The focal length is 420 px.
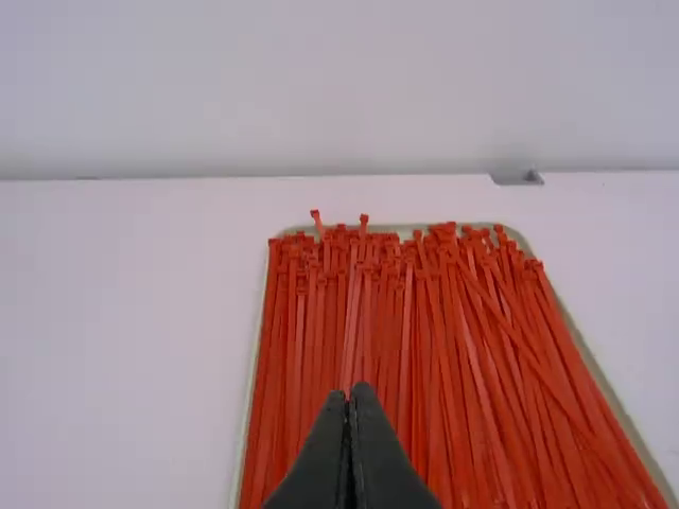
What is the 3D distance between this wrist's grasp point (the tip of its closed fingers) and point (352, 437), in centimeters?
2.6

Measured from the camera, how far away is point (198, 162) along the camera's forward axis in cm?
54.5

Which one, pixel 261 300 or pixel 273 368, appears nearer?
pixel 273 368

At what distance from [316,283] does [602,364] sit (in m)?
0.24

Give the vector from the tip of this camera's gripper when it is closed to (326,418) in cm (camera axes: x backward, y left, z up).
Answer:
(1.9, 0.5, 0.5)

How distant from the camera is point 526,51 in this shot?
0.48 m

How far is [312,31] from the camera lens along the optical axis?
45.3 centimetres

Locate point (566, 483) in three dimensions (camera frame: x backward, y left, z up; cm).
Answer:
(-25.4, -13.5, -14.0)

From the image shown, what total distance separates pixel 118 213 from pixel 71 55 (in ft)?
0.59

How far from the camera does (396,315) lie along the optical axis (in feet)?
1.14

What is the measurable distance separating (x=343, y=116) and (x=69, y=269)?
1.134 ft

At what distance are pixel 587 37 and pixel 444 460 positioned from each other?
1.608 ft

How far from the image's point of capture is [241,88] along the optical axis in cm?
48.7

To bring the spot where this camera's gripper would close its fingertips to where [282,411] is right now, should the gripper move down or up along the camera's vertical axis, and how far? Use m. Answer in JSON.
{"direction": "down", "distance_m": 0.072}

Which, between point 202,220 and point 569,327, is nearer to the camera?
point 569,327

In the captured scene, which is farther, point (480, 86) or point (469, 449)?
point (480, 86)

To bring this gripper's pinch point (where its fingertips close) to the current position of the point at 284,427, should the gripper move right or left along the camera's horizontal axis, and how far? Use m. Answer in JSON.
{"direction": "left", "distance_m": 0.044}

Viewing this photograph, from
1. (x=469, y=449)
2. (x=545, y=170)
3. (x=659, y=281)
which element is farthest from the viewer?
(x=545, y=170)

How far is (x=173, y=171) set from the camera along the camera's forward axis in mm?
551

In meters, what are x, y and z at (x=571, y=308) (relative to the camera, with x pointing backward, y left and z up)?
(-0.373, -0.202, -0.045)

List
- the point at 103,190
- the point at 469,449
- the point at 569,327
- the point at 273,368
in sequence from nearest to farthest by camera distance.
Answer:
the point at 469,449 < the point at 273,368 < the point at 569,327 < the point at 103,190

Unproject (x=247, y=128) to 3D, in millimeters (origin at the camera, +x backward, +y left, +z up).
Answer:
(-520, 127, 163)

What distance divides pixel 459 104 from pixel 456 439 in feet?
1.32

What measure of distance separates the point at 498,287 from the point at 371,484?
34.5 centimetres

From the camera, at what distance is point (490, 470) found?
0.848 feet

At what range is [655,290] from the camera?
1.281ft

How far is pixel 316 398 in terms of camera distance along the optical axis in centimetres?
29.2
